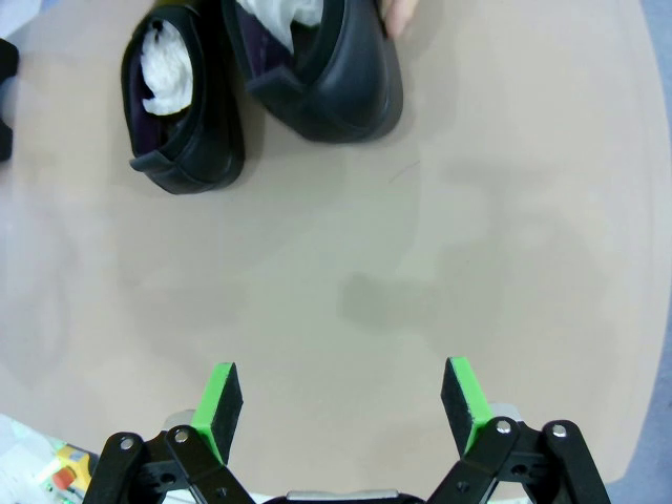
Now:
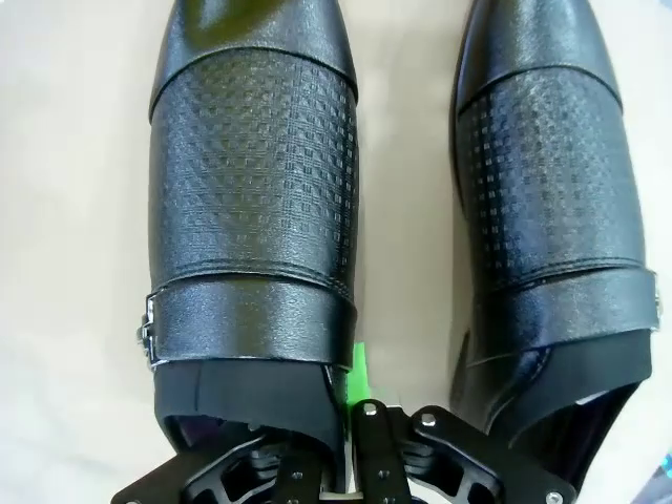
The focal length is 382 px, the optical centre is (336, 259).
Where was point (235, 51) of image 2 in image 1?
out of view
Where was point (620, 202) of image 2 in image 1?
out of view
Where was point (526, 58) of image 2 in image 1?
out of view
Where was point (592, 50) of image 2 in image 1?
out of view
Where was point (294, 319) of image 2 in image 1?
out of view
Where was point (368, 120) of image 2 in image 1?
out of view
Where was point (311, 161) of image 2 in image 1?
out of view
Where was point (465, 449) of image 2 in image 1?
on the gripper
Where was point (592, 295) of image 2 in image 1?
out of view
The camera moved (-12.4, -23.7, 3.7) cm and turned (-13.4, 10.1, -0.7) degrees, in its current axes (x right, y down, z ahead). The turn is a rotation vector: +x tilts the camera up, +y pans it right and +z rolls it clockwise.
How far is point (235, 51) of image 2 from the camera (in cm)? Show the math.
In image 1: out of view, so can't triangulate
Estimated depth: about 10.4 cm
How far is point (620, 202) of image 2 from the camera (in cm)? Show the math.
In image 1: out of view, so can't triangulate
Estimated depth: about 11.1 cm
